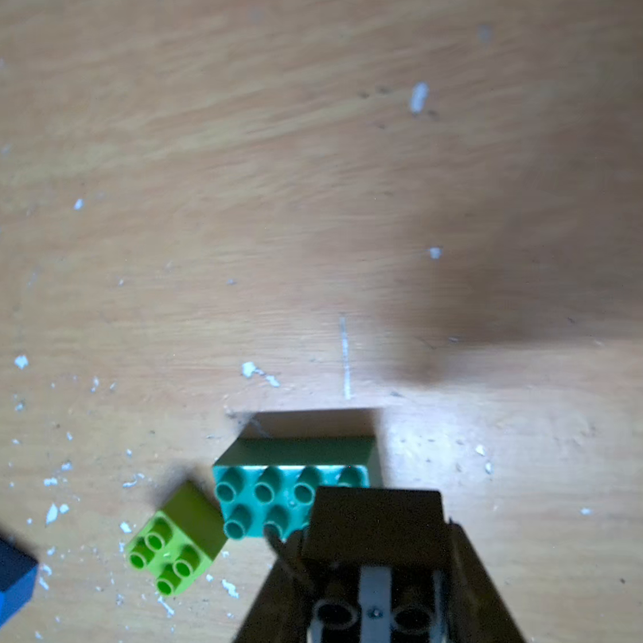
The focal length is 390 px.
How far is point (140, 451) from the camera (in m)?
0.181
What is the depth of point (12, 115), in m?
0.149
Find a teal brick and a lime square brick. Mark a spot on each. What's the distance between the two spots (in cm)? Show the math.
Teal brick: pixel (271, 474), depth ~ 14.4 cm
Lime square brick: pixel (175, 545), depth ~ 16.6 cm
Difference across the image ~ 5.9 cm
Depth difference = 16.6 - 14.4 = 2.2 cm
Distance = sqrt(difference across the image**2 + depth difference**2) = sqrt(5.9**2 + 2.2**2) = 6.3 cm
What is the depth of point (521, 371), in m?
0.135
